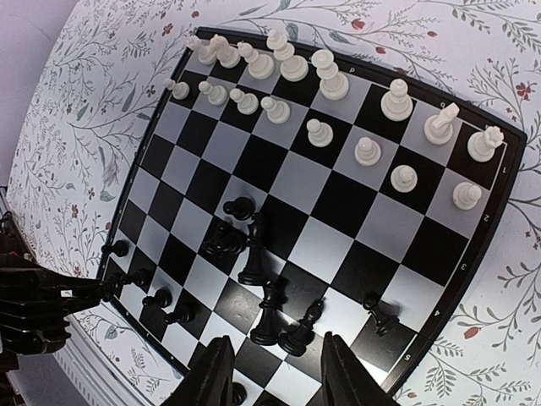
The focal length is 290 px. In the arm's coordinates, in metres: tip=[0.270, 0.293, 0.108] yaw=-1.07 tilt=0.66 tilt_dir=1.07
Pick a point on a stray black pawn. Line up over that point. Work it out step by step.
Stray black pawn: at (293, 342)
Going straight down, the gripper lands at: (327, 298)
Error right in the image ≈ -0.018 m
Error up in the image ≈ -0.027 m
Image right, in the arm's axes = (cos(yaw), sin(yaw)) = (cos(-1.07), sin(-1.07)) = (0.480, -0.877)
Image up, in the arm's axes = (-sin(yaw), cos(yaw)) = (0.877, 0.480)
Move = error right · image right + error up · image up = -0.018 · (0.480, -0.877) + (-0.027) · (0.877, 0.480) = (-0.032, 0.003) m
Target = tip + move = (0.270, 0.293) + (-0.032, 0.003) = (0.238, 0.296) m
Length of the move = √((-0.032)² + 0.003²) = 0.032 m
Lined up to begin with (within 0.02 m)? 0.032 ≥ 0.02, so no
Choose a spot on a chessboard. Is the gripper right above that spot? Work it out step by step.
Chessboard: at (348, 237)
Going straight down, the gripper lands at: (327, 298)
Error right in the image ≈ 0.013 m
Error up in the image ≈ 0.037 m
Image right, in the arm's axes = (cos(yaw), sin(yaw)) = (cos(-1.07), sin(-1.07)) = (0.480, -0.877)
Image up, in the arm's axes = (-sin(yaw), cos(yaw)) = (0.877, 0.480)
Move = error right · image right + error up · image up = 0.013 · (0.480, -0.877) + 0.037 · (0.877, 0.480) = (0.039, 0.006) m
Target = tip + move = (0.270, 0.293) + (0.039, 0.006) = (0.309, 0.299) m
Length of the move = √(0.039² + 0.006²) = 0.039 m
Lined up (within 0.02 m)? 0.039 ≥ 0.02, so no
